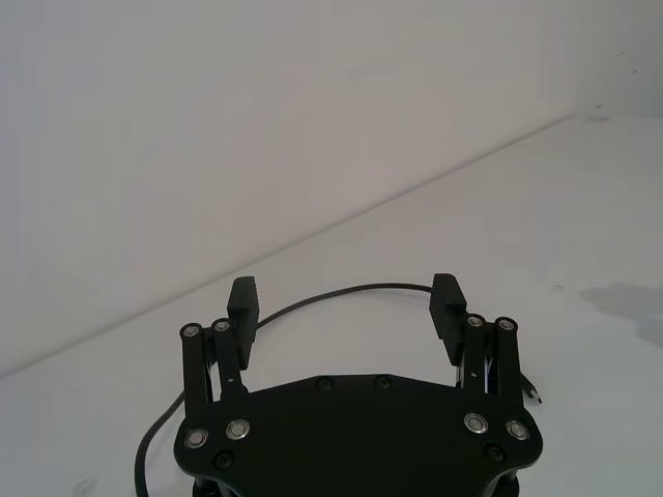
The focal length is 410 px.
Give me the depth of pixel x=305, y=229. A rough figure will do.
About 479 mm.

Give me the depth of pixel x=133, y=335. A rough figure will do.
About 360 mm.

Give me the depth of pixel x=144, y=127. A rough figure will do.
About 359 mm.

Give me the depth of pixel x=605, y=331. A rough figure will do.
About 292 mm.

Give me the depth of pixel x=11, y=299. A rough figure will do.
About 347 mm.

